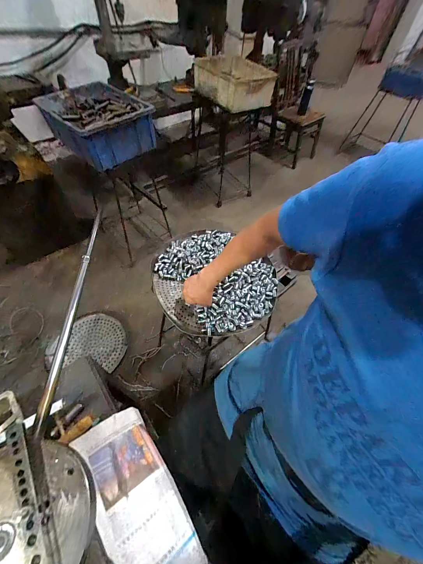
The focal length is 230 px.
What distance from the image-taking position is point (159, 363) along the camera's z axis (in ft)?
4.01

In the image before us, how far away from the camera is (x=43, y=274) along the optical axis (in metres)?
1.41

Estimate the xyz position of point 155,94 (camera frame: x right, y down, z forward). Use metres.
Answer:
(-0.395, -1.323, 1.636)

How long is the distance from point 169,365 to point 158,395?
14.9 cm

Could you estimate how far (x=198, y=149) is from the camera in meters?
2.42

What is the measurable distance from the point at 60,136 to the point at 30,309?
100.8cm

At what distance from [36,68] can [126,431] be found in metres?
2.77

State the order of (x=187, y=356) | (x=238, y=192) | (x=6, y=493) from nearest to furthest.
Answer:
(x=6, y=493), (x=187, y=356), (x=238, y=192)

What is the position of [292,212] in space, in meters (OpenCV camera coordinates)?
(0.112, -0.097, 0.320)

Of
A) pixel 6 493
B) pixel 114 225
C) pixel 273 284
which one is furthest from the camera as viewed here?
pixel 114 225

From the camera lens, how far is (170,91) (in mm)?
1757

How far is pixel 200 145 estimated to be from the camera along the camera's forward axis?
240.9 cm

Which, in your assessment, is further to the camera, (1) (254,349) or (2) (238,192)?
(2) (238,192)

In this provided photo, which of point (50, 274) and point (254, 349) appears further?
point (50, 274)

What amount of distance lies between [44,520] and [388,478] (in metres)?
0.38

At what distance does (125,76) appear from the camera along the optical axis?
5.280ft

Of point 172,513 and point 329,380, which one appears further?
point 172,513

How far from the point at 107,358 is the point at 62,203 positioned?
1.12 metres

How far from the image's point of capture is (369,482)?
0.22 m

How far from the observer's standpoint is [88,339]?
4.204 ft

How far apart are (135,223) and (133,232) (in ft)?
0.32

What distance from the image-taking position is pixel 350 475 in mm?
237

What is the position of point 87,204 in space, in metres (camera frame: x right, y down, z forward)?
(-0.893, -0.559, 1.666)
